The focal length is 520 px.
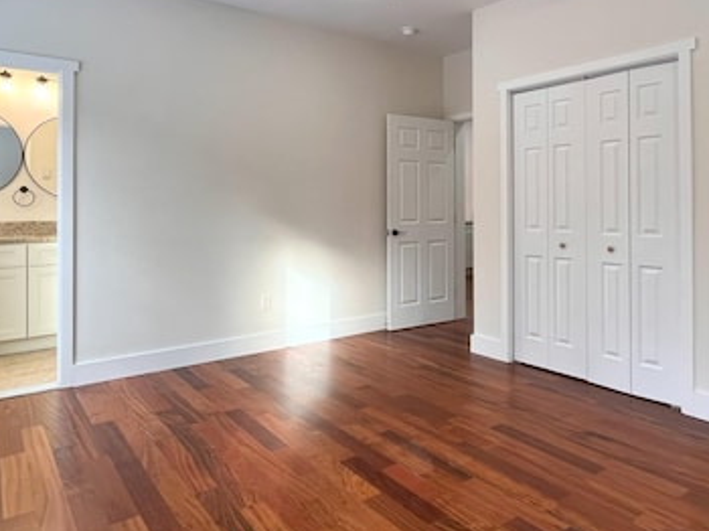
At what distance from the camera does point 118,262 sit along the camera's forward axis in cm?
386

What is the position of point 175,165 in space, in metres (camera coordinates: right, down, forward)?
(-1.35, -0.79, 4.00)

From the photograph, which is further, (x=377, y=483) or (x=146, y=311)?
(x=146, y=311)

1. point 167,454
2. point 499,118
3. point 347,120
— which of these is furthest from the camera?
point 347,120

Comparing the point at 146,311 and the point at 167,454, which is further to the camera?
the point at 146,311

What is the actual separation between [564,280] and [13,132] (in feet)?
15.7

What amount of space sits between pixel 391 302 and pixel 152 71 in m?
2.91

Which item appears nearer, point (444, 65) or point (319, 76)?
point (319, 76)

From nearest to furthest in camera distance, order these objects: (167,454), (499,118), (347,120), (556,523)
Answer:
(556,523) < (167,454) < (499,118) < (347,120)

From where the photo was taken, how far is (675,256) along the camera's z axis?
3001 mm

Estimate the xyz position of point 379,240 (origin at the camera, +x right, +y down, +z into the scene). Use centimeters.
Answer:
(27, -28, 514)

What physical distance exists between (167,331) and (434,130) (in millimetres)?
3125

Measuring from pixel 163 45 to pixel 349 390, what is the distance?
2.85 meters

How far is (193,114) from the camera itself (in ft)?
13.2

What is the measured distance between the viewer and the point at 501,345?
412 cm

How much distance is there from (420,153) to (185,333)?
2.75 m

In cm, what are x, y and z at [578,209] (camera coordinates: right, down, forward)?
(157, -40, 352)

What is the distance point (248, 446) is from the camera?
2802 millimetres

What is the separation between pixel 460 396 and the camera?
340 cm

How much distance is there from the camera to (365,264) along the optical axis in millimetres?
5077

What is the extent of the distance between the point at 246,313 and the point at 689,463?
126 inches

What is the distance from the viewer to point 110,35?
3.65 m

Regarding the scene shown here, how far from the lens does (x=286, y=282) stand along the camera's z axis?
4633 mm
